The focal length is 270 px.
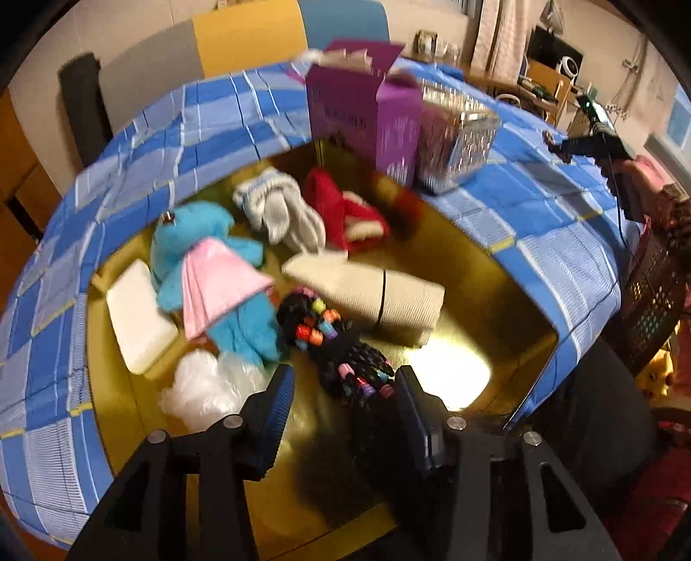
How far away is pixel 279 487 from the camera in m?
0.133

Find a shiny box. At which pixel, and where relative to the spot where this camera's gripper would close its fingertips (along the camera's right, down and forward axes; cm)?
(458, 138), offset (10.8, -18.7, 6.6)

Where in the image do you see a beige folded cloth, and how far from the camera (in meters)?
(372, 294), 0.160 meters

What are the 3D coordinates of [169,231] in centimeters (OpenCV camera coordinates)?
(-11.9, -4.8, 14.9)

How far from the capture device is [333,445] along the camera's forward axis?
0.482 feet

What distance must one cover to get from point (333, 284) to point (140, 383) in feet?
0.592

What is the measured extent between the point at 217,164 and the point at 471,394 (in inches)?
16.04

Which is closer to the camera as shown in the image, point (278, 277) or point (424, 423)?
point (424, 423)

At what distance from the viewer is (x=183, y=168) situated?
1.056 feet

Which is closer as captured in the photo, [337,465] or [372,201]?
[337,465]

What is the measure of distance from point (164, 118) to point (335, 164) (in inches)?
22.70

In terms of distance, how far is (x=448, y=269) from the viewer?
0.190m

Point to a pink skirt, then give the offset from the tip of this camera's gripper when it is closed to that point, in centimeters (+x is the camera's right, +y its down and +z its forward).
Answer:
[207, 268], offset (-9.3, -5.8, 3.5)

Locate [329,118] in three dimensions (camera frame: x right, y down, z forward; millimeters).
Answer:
(-13, -172, 206)

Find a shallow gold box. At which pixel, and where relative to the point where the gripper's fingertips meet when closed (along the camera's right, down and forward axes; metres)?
(454, 376), offset (0.076, 0.016, 0.036)

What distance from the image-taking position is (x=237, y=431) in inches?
2.79

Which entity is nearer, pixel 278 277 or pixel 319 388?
pixel 319 388

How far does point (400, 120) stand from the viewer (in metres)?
0.180

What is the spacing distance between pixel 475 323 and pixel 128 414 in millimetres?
277

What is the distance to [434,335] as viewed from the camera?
0.182m

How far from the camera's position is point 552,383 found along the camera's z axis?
17.2 centimetres

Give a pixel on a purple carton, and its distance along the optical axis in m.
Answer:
[363, 112], 0.171 m
